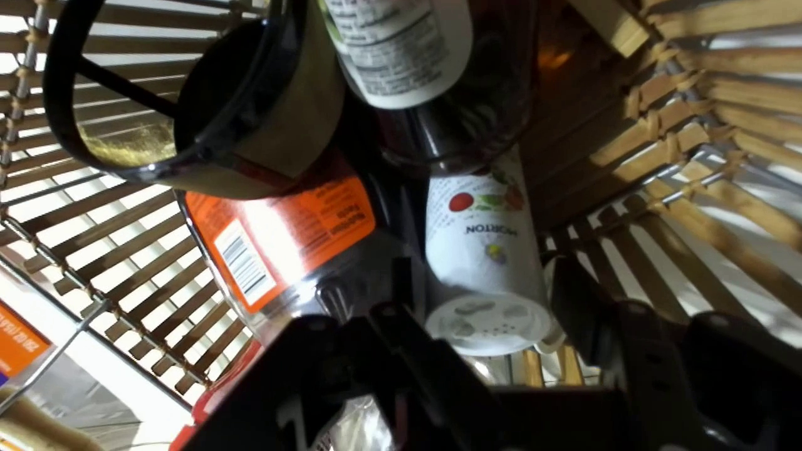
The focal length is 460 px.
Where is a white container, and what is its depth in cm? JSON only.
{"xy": [489, 312], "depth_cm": 14.7}
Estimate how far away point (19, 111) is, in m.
0.19
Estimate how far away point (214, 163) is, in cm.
13.0
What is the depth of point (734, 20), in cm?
12.7
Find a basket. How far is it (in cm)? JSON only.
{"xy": [661, 155], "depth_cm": 19.7}
